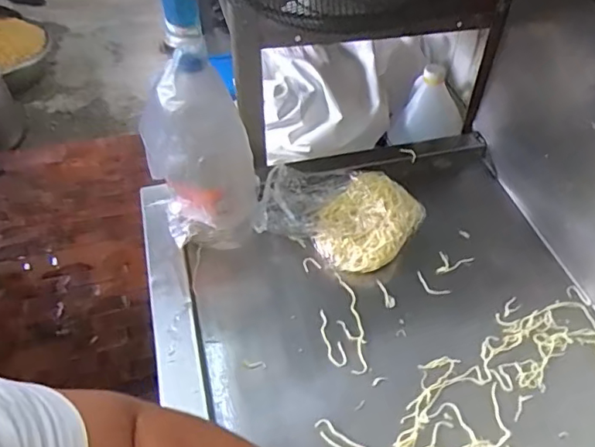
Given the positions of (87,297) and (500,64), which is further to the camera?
(87,297)

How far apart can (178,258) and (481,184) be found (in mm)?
537

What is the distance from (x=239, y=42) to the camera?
829 millimetres

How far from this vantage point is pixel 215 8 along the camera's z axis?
176.1 cm

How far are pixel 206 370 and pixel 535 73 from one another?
746 millimetres

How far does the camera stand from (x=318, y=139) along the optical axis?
0.979 meters

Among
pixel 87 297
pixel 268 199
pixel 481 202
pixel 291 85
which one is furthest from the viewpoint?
pixel 87 297

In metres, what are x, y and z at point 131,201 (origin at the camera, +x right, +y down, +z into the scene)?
(-0.612, -0.084, 2.050)

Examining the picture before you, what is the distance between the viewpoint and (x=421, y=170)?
0.939 meters

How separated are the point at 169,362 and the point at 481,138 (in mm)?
654

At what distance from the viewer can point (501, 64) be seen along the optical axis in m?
0.895

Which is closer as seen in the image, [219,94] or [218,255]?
[219,94]

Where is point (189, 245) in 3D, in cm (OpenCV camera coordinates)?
(-15.8, 3.3, 80.6)

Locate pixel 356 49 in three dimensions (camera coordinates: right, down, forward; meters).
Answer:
(0.110, -0.323, 0.990)

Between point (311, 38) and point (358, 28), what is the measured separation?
0.241 ft

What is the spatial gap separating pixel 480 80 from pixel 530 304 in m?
0.409

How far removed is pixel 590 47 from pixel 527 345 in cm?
55.4

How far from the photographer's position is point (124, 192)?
2.078 metres

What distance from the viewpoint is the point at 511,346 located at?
2.339 feet

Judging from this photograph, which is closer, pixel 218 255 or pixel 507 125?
pixel 218 255

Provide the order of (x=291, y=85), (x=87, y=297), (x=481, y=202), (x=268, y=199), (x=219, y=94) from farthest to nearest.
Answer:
(x=87, y=297) → (x=291, y=85) → (x=481, y=202) → (x=268, y=199) → (x=219, y=94)

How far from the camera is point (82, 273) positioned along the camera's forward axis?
1804mm

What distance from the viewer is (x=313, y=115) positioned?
0.974 metres
